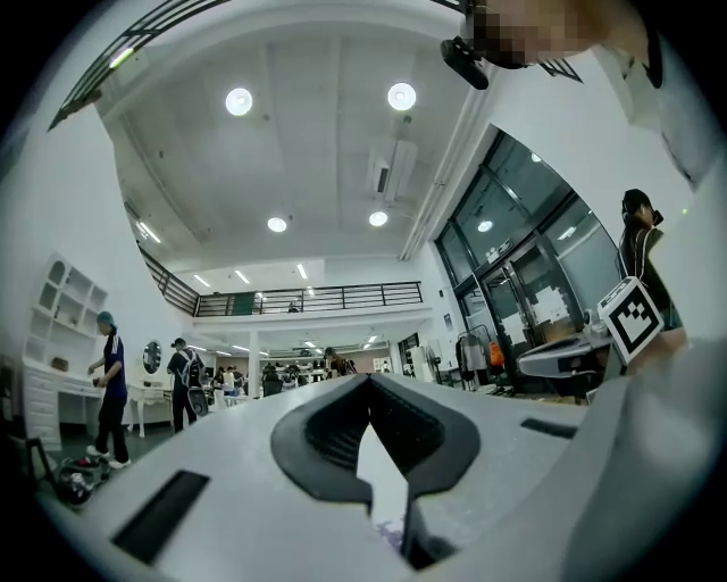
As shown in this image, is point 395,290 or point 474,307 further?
point 395,290

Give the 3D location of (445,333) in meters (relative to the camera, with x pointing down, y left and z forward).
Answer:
(1.277, -2.225, 4.568)

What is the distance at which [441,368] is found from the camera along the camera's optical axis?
4.326 metres

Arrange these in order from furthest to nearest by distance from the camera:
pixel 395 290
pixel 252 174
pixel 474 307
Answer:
pixel 395 290 > pixel 474 307 > pixel 252 174

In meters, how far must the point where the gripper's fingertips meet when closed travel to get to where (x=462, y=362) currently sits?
4.659

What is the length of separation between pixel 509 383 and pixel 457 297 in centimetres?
256.2

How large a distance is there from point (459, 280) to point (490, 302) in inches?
44.55

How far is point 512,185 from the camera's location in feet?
8.472

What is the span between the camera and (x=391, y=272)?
5.851m

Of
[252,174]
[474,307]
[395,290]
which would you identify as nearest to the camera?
[252,174]

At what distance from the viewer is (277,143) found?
8.902 ft

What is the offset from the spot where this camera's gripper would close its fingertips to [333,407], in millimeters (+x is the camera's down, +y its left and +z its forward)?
(5, 25, -36)

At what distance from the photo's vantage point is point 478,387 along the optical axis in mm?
3307

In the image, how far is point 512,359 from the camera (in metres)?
2.943

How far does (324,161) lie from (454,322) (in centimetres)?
505.6

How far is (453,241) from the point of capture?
4.613 m

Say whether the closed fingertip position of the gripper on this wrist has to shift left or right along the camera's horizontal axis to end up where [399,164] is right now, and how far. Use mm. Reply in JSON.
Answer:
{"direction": "right", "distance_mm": 718}

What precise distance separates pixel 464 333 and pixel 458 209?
3379mm

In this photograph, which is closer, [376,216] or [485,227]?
[485,227]

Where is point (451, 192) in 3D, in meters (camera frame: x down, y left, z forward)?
(-2.343, -2.046, 3.639)

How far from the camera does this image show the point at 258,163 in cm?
293.9

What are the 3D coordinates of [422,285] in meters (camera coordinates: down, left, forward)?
(-0.095, -1.809, 5.567)

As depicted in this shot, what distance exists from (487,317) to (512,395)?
183.2cm

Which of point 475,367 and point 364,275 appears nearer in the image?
point 475,367

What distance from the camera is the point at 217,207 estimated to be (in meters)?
3.522

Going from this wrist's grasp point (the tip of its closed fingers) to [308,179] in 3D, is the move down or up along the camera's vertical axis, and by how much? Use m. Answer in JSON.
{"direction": "up", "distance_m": 2.652}

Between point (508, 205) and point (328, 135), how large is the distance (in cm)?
401.0
